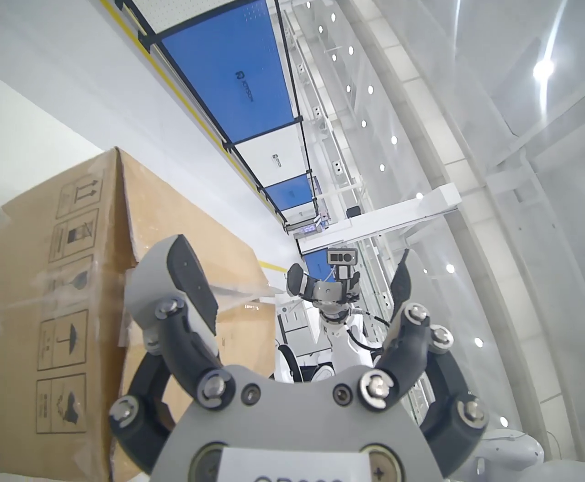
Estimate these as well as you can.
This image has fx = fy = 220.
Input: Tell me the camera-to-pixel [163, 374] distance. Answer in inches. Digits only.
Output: 3.1
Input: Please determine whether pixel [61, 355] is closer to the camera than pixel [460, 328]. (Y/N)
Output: Y
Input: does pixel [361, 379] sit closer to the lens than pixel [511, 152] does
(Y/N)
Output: Y
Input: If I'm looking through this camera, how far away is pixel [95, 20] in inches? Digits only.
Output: 43.6
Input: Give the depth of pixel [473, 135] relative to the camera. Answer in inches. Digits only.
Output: 182.1
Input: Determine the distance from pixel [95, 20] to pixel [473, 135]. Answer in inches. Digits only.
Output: 248.1
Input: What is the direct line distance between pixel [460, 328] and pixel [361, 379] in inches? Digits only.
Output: 304.3
